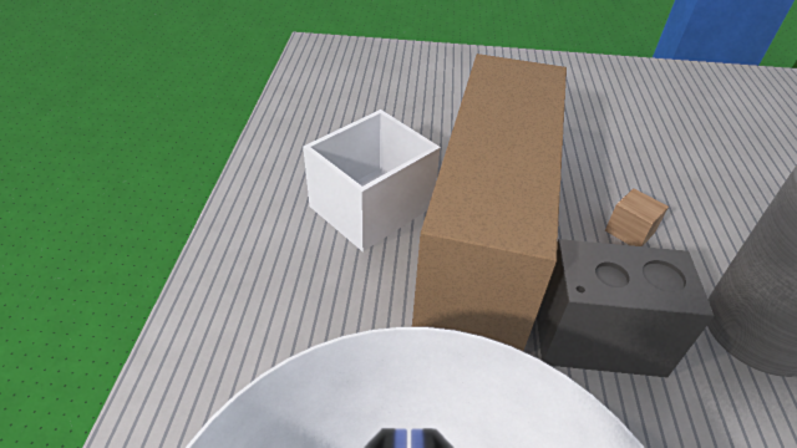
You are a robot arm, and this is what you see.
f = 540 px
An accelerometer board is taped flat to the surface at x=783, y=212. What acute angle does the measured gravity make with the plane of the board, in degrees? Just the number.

1

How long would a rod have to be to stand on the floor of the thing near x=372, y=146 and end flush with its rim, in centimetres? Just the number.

6.0

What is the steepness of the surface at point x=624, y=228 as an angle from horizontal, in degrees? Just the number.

90

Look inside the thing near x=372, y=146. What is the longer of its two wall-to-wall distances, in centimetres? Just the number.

7.4

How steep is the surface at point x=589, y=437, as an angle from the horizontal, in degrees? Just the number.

87

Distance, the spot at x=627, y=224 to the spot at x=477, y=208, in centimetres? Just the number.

17.9

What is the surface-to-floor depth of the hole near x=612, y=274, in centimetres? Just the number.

0.4

